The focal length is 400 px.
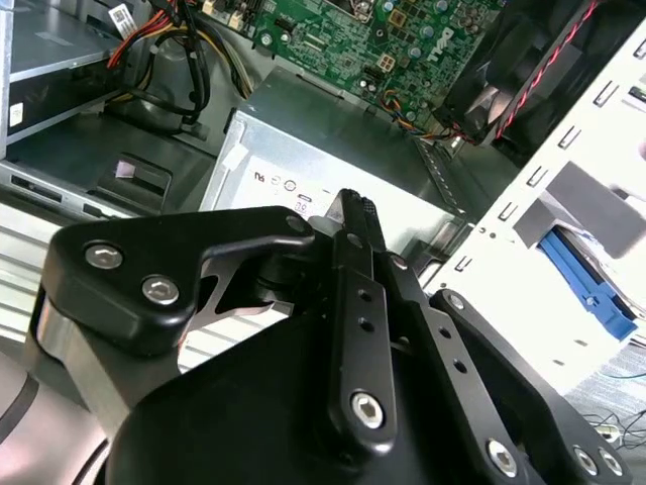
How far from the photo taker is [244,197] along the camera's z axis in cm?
22.3

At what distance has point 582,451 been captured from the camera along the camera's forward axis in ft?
0.25

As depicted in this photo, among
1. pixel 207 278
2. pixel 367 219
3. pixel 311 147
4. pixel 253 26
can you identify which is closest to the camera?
pixel 207 278

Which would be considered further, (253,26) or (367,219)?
(253,26)

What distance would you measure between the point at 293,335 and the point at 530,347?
0.51 metres

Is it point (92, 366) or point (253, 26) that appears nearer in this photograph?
point (92, 366)

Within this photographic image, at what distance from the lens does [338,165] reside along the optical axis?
0.21m

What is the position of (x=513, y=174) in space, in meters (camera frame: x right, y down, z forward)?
(0.096, -0.033, 0.200)

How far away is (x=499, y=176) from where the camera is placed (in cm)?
22.8

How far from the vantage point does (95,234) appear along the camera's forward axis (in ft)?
0.26

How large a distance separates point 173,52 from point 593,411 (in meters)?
2.22

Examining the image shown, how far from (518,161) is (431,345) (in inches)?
5.92

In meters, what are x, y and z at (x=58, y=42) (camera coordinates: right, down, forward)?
(-0.170, -0.127, 0.255)

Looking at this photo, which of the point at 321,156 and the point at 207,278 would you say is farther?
the point at 321,156

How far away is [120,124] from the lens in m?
0.34

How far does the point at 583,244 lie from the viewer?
346 mm

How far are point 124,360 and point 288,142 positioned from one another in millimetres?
154

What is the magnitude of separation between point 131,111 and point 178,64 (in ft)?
0.19

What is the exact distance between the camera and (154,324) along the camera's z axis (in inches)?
2.67

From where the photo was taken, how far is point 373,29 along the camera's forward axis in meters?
0.30

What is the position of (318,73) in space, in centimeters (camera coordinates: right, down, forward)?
(-0.3, -13.4, 32.0)

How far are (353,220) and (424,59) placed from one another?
0.747 ft

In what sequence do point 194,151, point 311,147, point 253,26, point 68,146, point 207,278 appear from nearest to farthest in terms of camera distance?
point 207,278, point 311,147, point 68,146, point 253,26, point 194,151
